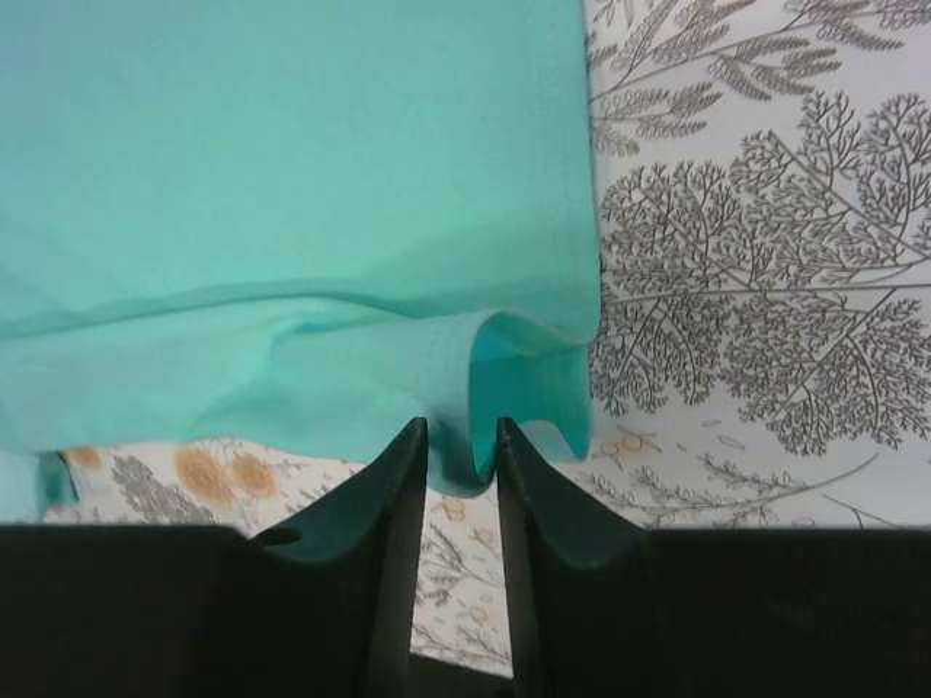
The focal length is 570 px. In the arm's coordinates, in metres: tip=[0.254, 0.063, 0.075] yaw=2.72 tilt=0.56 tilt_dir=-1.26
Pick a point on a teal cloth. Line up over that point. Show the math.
Teal cloth: at (298, 221)
Where the gripper would land: (463, 424)
Error right in the image ≈ -0.096 m
Error up in the image ≈ 0.031 m
Image right, in the arm's axes = (cos(yaw), sin(yaw)) = (cos(2.72), sin(2.72)) = (-0.912, 0.409)
Image up, in the arm's axes = (-sin(yaw), cos(yaw)) = (-0.409, -0.912)
Move = error right · image right + error up · image up = -0.096 · (-0.912, 0.409) + 0.031 · (-0.409, -0.912) = (0.075, -0.068) m
New position = tip + move = (0.254, 0.063) + (0.075, -0.068) = (0.329, -0.005) m
Length of the move = √(0.075² + (-0.068)²) = 0.101 m
Lined up before the move (within 0.02 m)? 0.101 ≥ 0.02, so no
